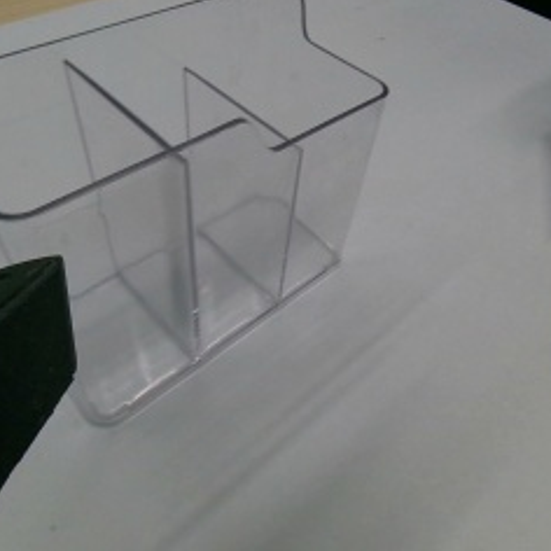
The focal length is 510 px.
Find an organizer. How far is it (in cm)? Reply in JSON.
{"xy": [173, 218], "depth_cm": 12.9}
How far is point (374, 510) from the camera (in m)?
0.166
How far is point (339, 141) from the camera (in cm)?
16.2
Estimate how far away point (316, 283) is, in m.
0.223
